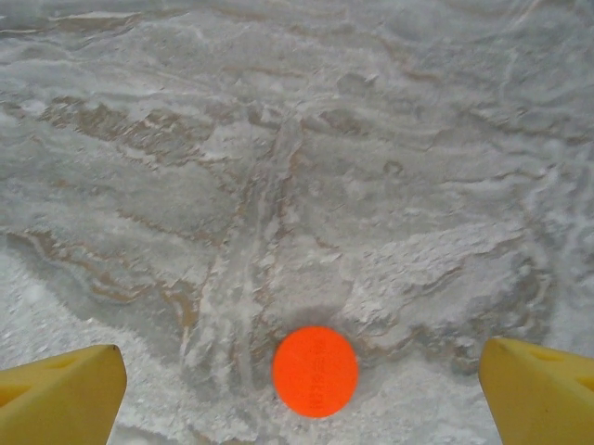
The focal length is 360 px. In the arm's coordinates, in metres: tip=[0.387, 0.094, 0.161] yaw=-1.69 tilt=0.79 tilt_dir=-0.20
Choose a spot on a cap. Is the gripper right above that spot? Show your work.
Cap: pixel (315, 370)
Spot straight below the gripper: (284, 355)
Error right in the image: about 0.017 m
Error up in the image: about -0.009 m
Image right, in the arm's axes = (cos(yaw), sin(yaw)) = (cos(-1.69), sin(-1.69)) = (-0.119, -0.993)
Image up, in the arm's axes = (-sin(yaw), cos(yaw)) = (0.993, -0.119)
Move = error right * image right + error up * image up = 0.017 * (-0.119, -0.993) + (-0.009) * (0.993, -0.119) = (-0.011, -0.016) m
Goal = tip + move = (0.387, 0.094) + (-0.011, -0.016) = (0.376, 0.078) m
Length of the move = sqrt((-0.011)^2 + (-0.016)^2) = 0.019 m
Lined up (within 0.02 m)? 0.019 < 0.02, so yes
